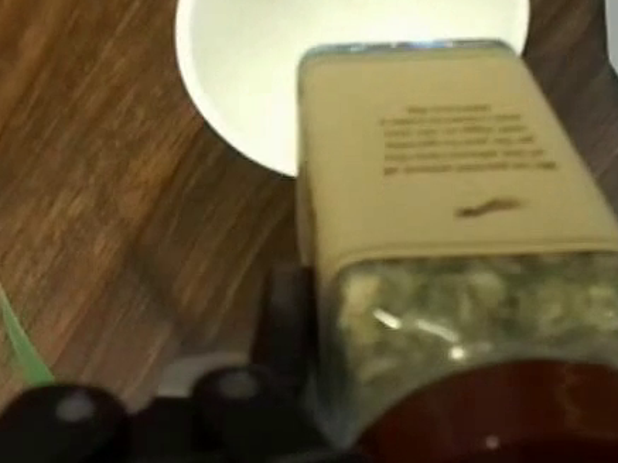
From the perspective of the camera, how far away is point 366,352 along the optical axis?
0.133 meters

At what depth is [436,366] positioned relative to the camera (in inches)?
5.24

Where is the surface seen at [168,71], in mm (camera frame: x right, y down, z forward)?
(-53, -60, 388)

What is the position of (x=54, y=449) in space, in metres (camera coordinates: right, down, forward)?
(-0.027, 0.023, 0.109)

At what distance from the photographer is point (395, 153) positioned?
160 millimetres

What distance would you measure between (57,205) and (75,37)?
7.8 centimetres

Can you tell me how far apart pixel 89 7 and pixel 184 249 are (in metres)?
0.118

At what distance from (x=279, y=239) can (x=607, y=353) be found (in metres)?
0.314

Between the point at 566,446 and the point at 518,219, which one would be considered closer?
the point at 566,446

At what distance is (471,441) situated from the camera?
11.9cm

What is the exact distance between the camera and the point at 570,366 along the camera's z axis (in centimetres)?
12.7

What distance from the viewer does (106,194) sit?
419mm

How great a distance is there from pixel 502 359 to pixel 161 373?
14.53 inches

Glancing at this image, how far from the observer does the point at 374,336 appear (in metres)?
0.133

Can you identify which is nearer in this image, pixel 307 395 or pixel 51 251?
pixel 307 395

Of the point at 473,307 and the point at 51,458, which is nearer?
the point at 51,458

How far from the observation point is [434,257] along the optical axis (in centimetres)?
13.5
